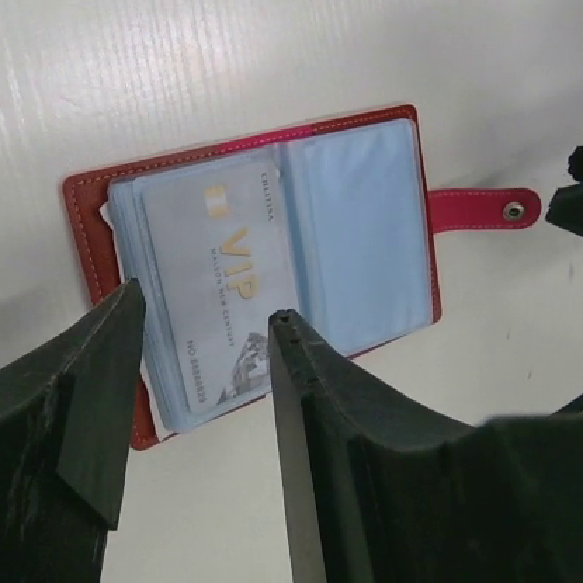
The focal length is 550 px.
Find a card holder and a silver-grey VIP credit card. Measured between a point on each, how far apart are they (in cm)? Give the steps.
Card holder: at (361, 218), depth ≈ 22.9 cm
Silver-grey VIP credit card: at (215, 217), depth ≈ 19.7 cm
Offset in the image plane ≈ 6.0 cm
Depth offset = 22.9 − 19.7 = 3.2 cm
Distance = √(offset in the image plane² + depth offset²) = √(6.0² + 3.2²) = 6.8 cm
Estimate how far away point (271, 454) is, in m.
0.238
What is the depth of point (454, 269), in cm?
27.7
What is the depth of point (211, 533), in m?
0.229
